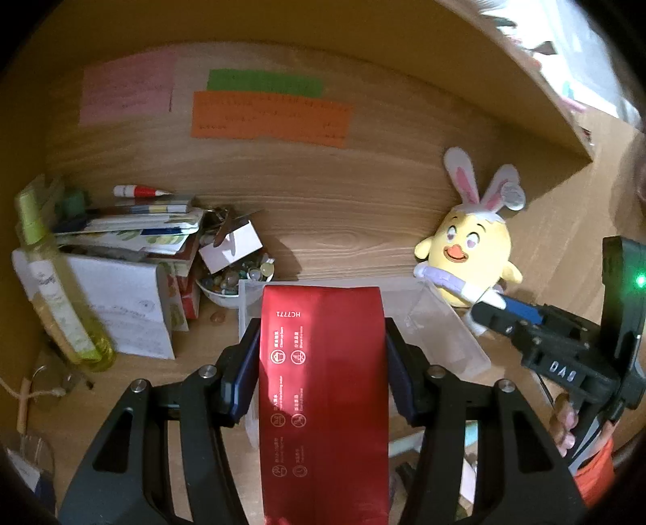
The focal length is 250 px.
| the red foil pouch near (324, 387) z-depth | 9.0 centimetres |
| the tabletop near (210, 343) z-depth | 27.3 centimetres |
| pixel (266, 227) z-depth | 35.7 centimetres |
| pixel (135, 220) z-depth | 20.6 centimetres |
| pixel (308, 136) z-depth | 29.9 centimetres |
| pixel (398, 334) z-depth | 10.0 centimetres |
